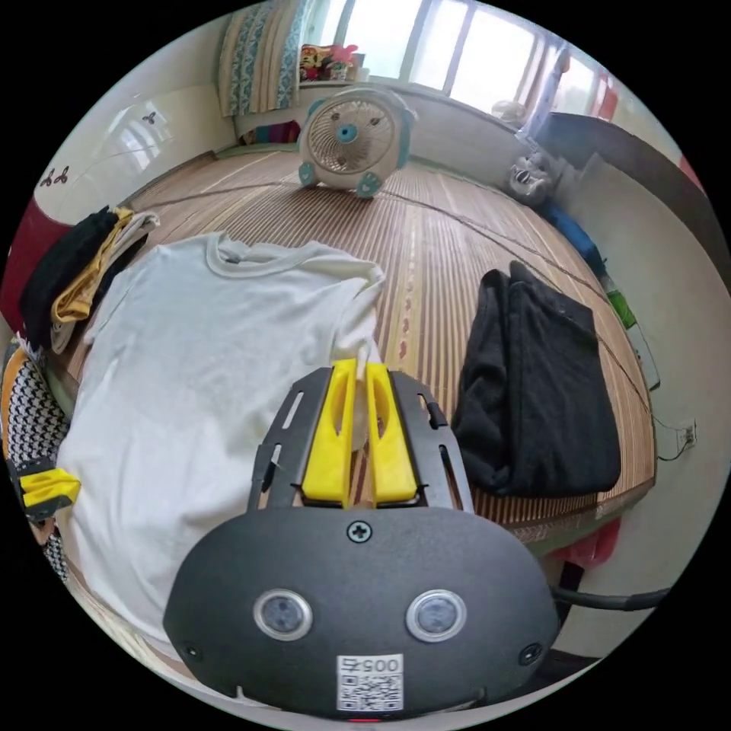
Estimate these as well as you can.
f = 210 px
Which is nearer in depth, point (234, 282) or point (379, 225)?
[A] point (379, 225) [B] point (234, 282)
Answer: B
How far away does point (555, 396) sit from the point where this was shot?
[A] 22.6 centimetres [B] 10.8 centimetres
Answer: A
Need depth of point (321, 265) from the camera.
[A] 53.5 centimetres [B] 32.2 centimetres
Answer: B
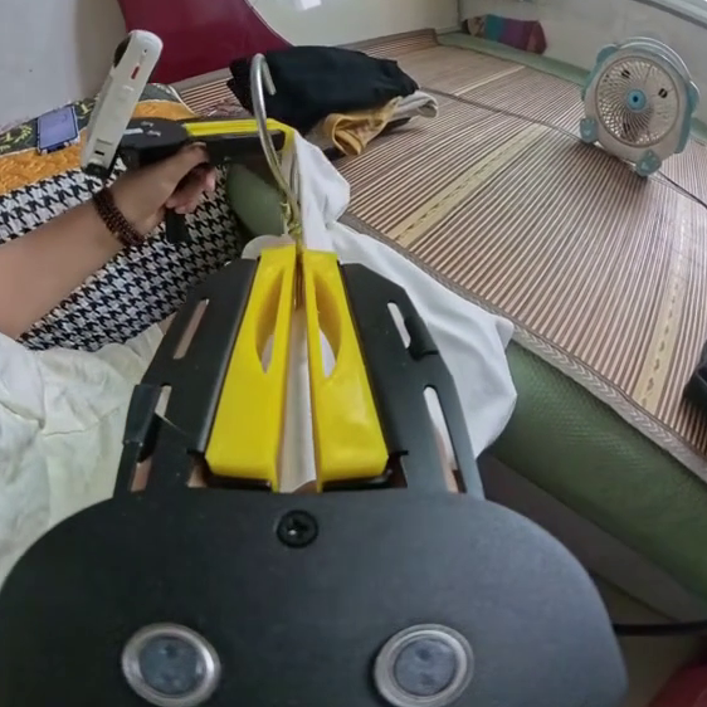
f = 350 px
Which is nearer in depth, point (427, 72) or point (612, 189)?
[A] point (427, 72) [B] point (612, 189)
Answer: B
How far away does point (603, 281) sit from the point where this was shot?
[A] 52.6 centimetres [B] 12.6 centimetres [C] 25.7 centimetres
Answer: A
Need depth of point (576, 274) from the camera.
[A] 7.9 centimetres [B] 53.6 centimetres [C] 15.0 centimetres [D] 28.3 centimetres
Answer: B
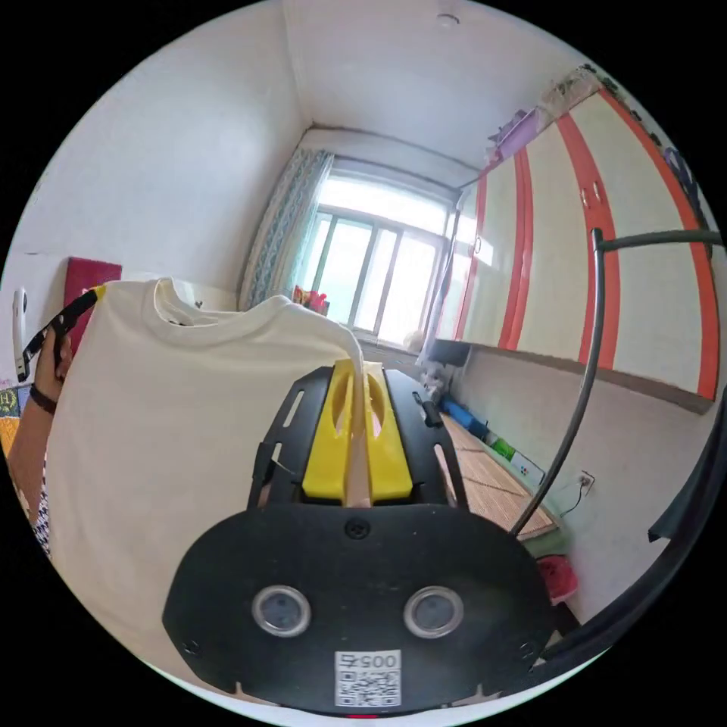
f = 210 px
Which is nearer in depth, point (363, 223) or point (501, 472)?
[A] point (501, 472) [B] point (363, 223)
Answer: A
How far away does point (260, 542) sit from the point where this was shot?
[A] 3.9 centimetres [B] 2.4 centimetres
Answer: A
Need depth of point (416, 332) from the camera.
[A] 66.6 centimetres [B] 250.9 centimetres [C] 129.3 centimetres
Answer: B
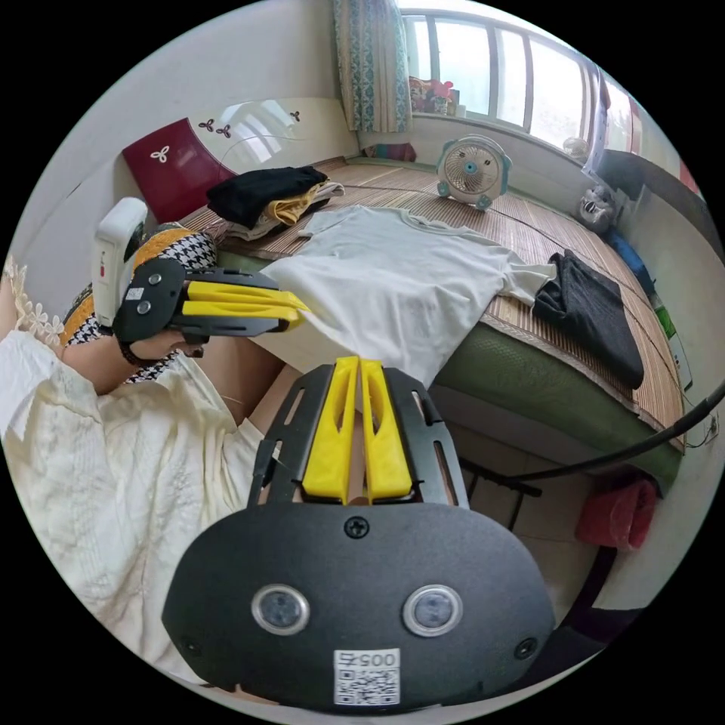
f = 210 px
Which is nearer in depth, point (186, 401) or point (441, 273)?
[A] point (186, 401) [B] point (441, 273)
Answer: A
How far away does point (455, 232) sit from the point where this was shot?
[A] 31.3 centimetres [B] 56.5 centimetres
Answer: B
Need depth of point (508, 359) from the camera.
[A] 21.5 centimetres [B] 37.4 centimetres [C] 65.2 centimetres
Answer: B
